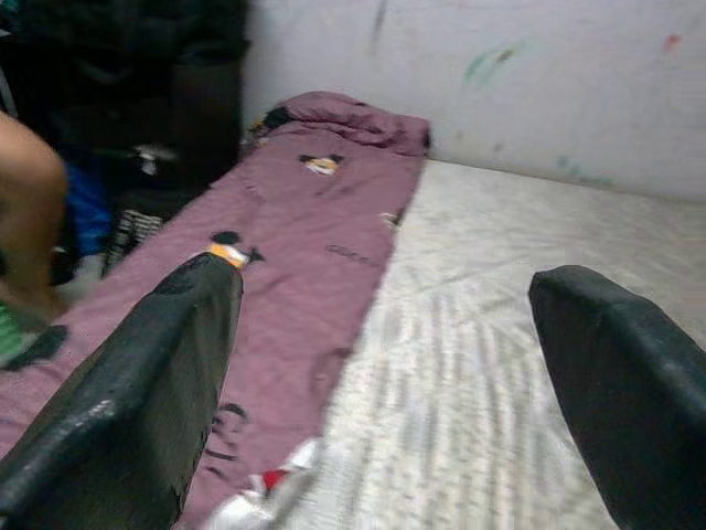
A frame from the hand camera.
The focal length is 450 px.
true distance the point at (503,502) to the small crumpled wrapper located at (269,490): 24.1 cm.
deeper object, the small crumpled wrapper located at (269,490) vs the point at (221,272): The small crumpled wrapper located at (269,490).
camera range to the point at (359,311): 68.2 cm.
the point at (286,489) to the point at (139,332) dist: 42.0 cm.
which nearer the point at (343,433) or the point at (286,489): The point at (286,489).
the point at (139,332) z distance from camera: 6.5 cm.
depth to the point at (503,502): 46.4 cm.
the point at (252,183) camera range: 100.2 cm.
